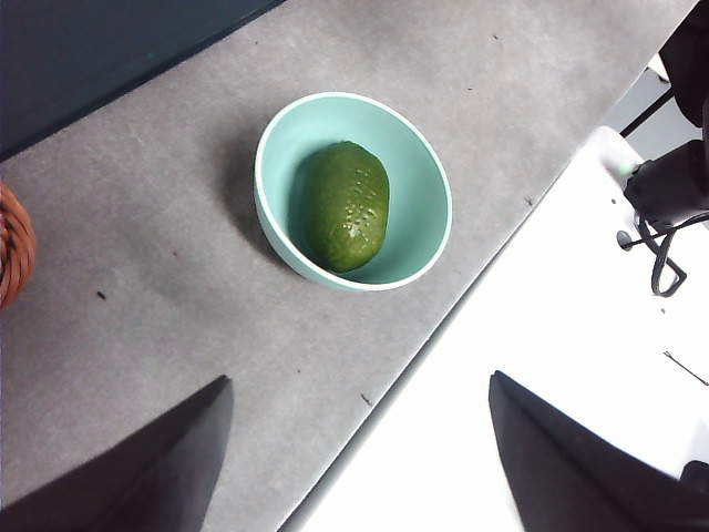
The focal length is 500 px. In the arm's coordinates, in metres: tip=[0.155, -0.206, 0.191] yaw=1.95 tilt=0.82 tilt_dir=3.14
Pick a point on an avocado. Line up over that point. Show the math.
Avocado: pixel (346, 206)
Going straight down, the gripper lands at: (245, 435)
Error right in the image ~ 0.037 m
Error up in the image ~ 0.120 m
Image right, in the arm's axes = (cos(yaw), sin(yaw)) = (cos(1.95), sin(1.95)) = (-0.370, 0.929)
Image up, in the arm's axes = (-sin(yaw), cos(yaw)) = (-0.929, -0.370)
Move = error right * image right + error up * image up = 0.037 * (-0.370, 0.929) + 0.120 * (-0.929, -0.370) = (-0.125, -0.010) m
New position = tip + move = (0.155, -0.206) + (-0.125, -0.010) = (0.030, -0.216) m
Distance to move = sqrt((-0.125)**2 + (-0.010)**2) = 0.125 m
Lined up before the move (within 0.02 m)? 0.125 >= 0.02, so no
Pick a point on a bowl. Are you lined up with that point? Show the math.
Bowl: pixel (417, 211)
Going straight down, the gripper lands at: (245, 435)
Error right in the image ~ 0.090 m
Error up in the image ~ 0.135 m
Image right, in the arm's axes = (cos(yaw), sin(yaw)) = (cos(1.95), sin(1.95)) = (-0.370, 0.929)
Image up, in the arm's axes = (-sin(yaw), cos(yaw)) = (-0.929, -0.370)
Move = error right * image right + error up * image up = 0.090 * (-0.370, 0.929) + 0.135 * (-0.929, -0.370) = (-0.159, 0.034) m
New position = tip + move = (0.155, -0.206) + (-0.159, 0.034) = (-0.004, -0.172) m
Distance to move = sqrt((-0.159)**2 + 0.034**2) = 0.163 m
Lined up (within 0.02 m)? 0.163 >= 0.02, so no
